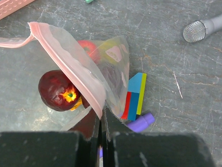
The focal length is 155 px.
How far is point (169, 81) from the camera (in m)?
0.384
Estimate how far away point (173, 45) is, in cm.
38.8
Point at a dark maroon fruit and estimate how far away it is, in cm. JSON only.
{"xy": [57, 91], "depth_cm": 24.8}
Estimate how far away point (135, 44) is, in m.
0.393
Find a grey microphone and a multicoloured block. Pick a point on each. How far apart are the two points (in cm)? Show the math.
Grey microphone: pixel (216, 21), depth ≈ 35.0 cm
Multicoloured block: pixel (133, 96), depth ≈ 35.5 cm
Difference in the image plane ≈ 25.5 cm
Depth difference = 35.5 - 35.0 = 0.5 cm
Total distance = √(difference in the image plane² + depth difference²) = √(25.5² + 0.5²) = 25.5 cm
